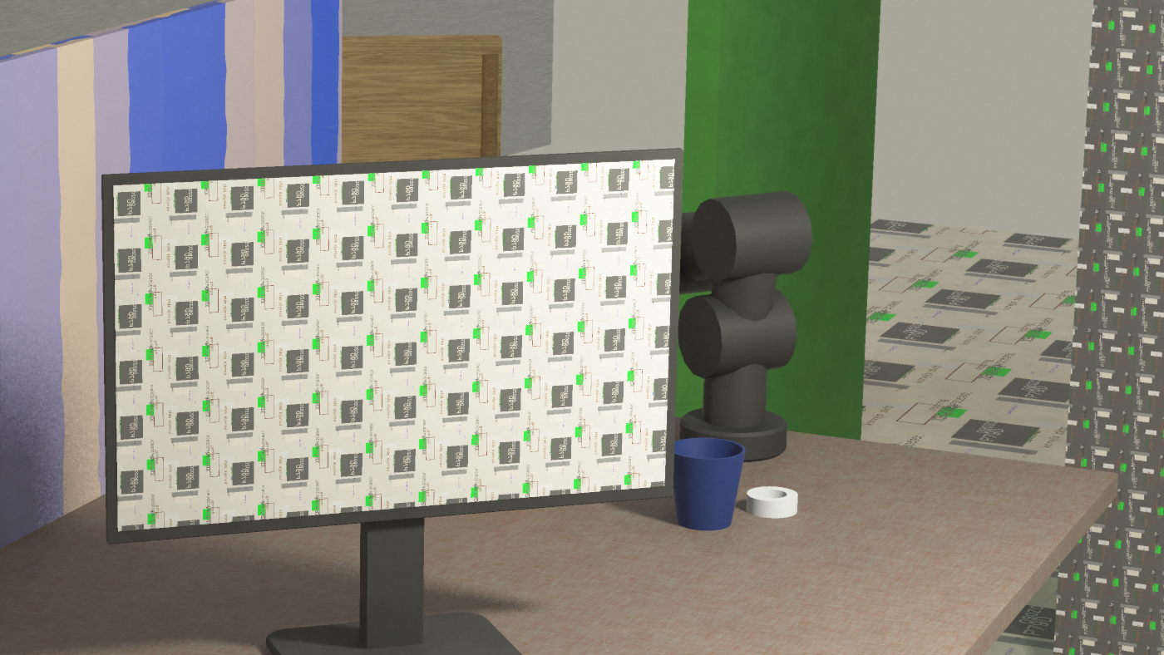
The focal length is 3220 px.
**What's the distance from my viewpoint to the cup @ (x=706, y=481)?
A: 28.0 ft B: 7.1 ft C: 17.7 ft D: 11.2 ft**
D

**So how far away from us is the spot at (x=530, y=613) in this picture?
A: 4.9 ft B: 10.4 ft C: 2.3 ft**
B

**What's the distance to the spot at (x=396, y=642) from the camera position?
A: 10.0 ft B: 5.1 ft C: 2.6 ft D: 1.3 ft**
A

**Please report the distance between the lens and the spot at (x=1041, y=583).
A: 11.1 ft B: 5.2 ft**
A

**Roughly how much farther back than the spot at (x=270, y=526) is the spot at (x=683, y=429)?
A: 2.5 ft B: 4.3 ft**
A

